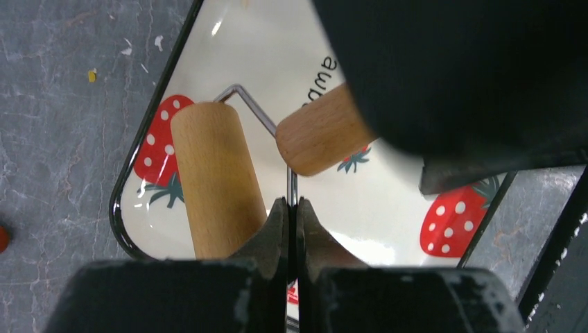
Can you tell how far the point at (x=329, y=231) is from the camera?
Answer:
0.242 metres
Is the point at (x=448, y=223) more distant from the camera than 0.1 metres?
Answer:
yes
Depth reading at the point at (x=75, y=132)?
Answer:
0.231 metres
Find the distance between the point at (x=566, y=199) and the camera.
Answer:
0.246 metres
depth from camera for the point at (x=433, y=256)
Answer:
0.243 metres
What's the depth to the point at (x=134, y=196)?
Answer:
0.227 metres
